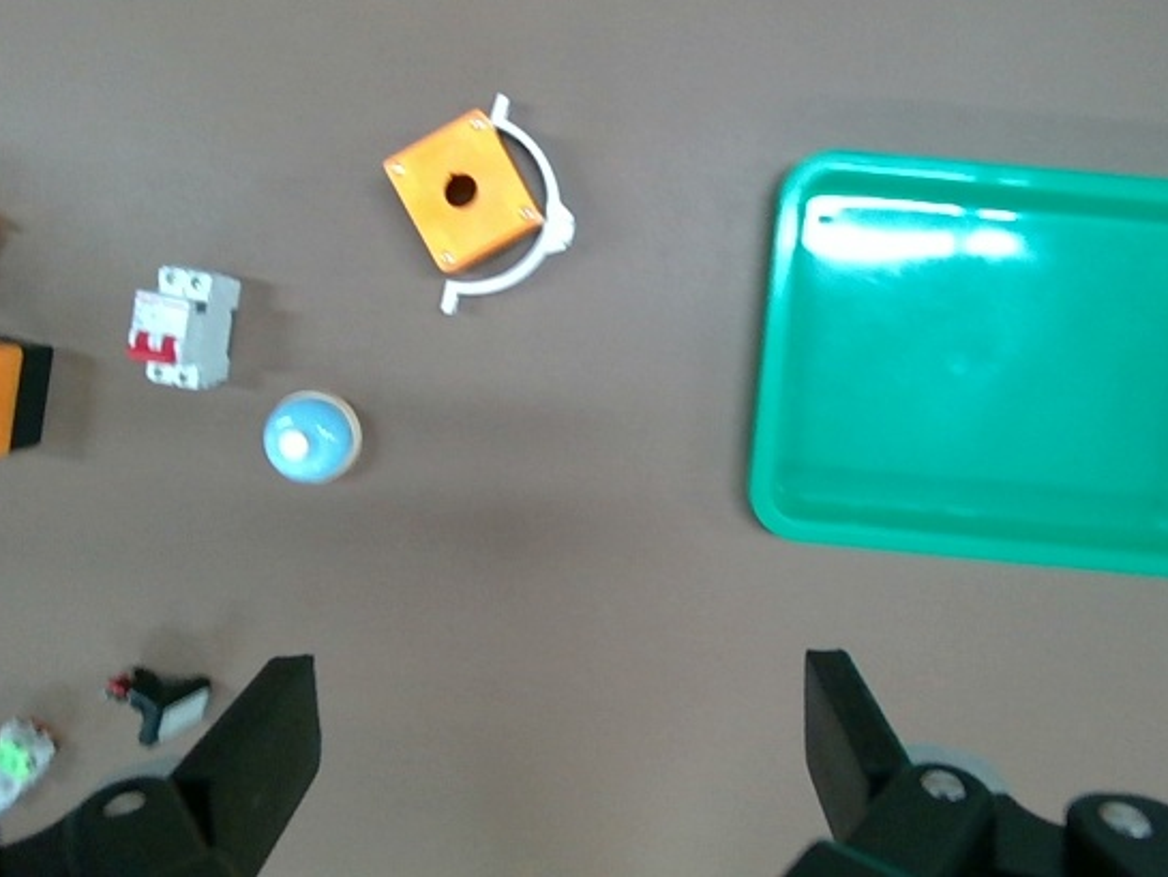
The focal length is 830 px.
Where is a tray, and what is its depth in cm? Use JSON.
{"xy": [1012, 372], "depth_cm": 57.5}
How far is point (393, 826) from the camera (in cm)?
62.3
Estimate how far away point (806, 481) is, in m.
0.588
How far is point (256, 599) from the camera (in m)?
0.612
